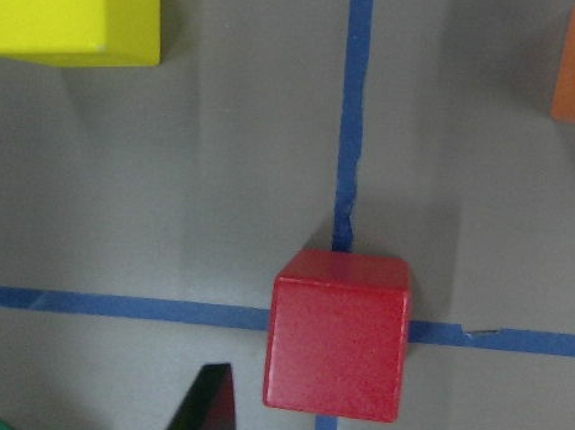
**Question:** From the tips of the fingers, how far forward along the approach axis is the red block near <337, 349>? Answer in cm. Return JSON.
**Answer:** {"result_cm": 4.3}

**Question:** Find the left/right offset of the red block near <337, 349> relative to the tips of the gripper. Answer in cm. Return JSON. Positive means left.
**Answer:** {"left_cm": 2.1}

